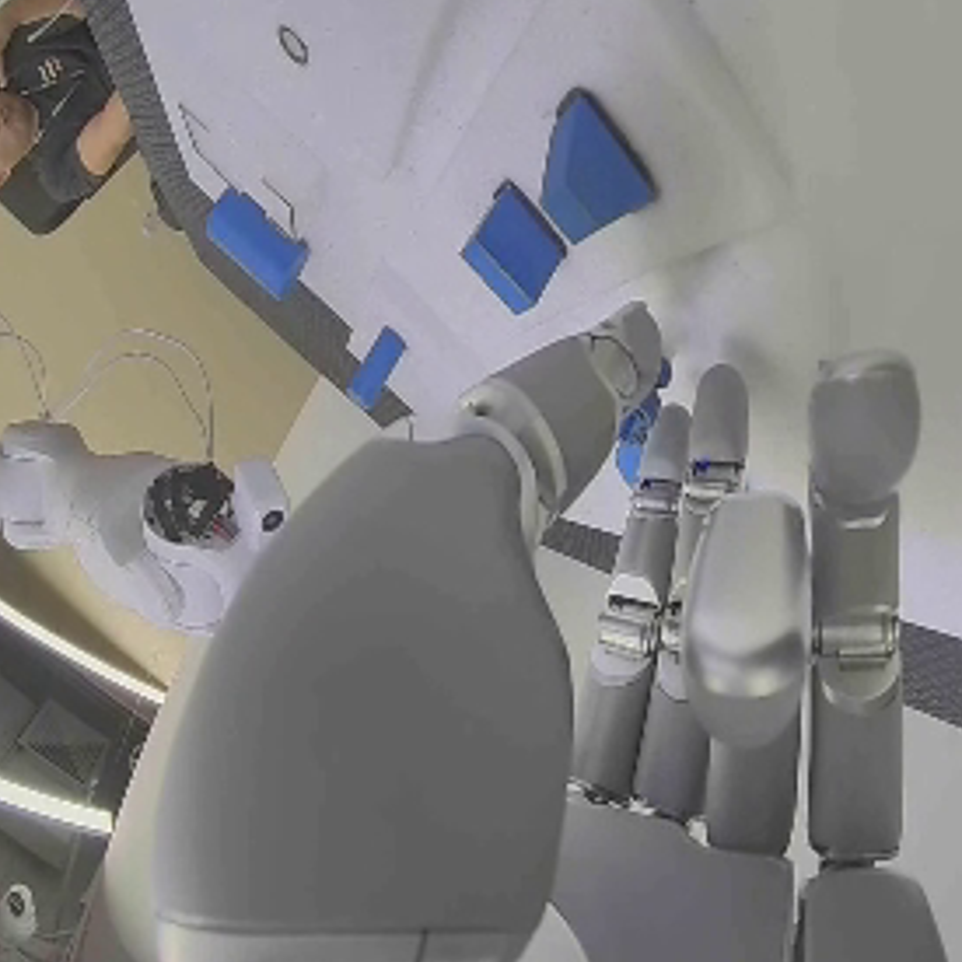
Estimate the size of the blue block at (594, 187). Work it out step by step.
Actual span: about 1.9 cm
Opposite edges: (553, 132), (618, 219)
Span in the image = sqrt((618 - 553)^2 + (219 - 132)^2) = 109 px
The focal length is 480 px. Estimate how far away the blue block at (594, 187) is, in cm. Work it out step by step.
Depth = focal length * actual span / span in the image = 480 * 1.9 / 109 = 8.4 cm
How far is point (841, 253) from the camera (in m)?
0.08
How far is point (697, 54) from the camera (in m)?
0.06
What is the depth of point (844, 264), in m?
0.08
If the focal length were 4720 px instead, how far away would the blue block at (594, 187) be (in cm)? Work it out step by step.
Depth = focal length * actual span / span in the image = 4720 * 1.9 / 109 = 82.3 cm
